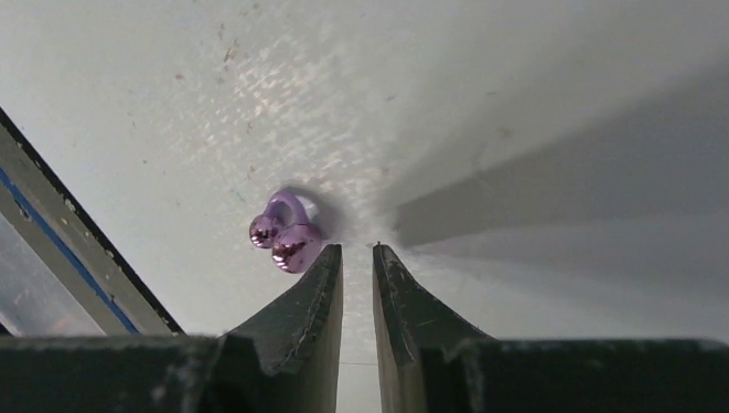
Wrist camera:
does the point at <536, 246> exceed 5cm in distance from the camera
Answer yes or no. Yes.
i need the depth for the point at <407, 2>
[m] Its depth is about 0.105m.
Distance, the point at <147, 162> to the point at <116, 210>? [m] 0.062m or so.
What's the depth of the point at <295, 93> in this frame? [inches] Somewhere near 5.4in.
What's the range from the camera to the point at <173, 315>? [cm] That's 29.4cm.
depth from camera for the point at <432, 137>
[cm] The point at <432, 137> sits about 12.2cm away.
